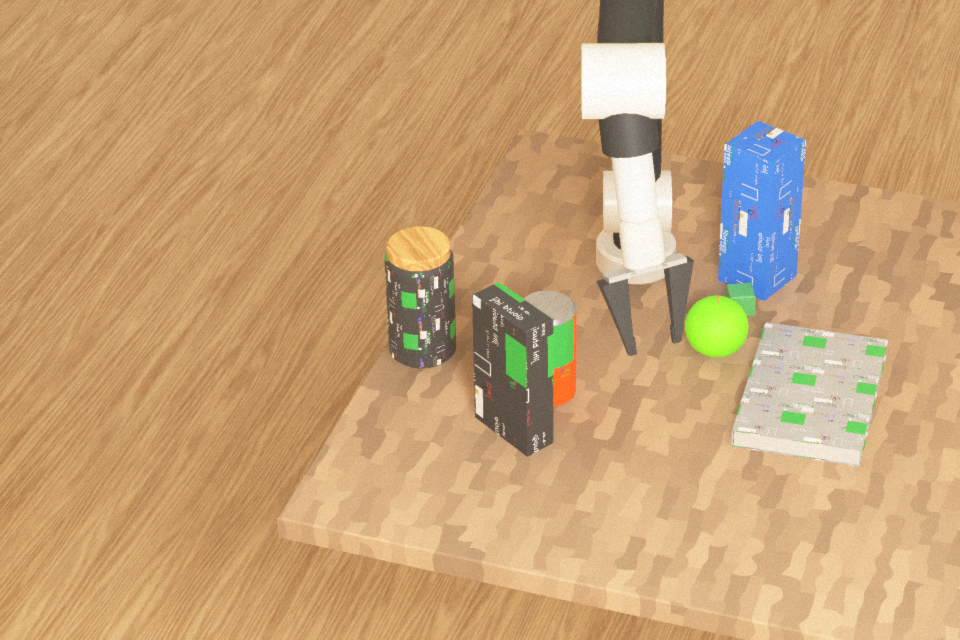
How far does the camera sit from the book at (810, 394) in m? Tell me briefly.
Roughly 2.72 m.
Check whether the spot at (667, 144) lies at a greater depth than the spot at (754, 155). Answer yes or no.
Yes
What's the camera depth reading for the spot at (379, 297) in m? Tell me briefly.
Close to 4.30 m.
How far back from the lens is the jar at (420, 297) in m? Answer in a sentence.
Its depth is about 2.74 m.
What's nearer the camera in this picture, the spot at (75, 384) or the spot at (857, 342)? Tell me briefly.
The spot at (857, 342), by the look of it.
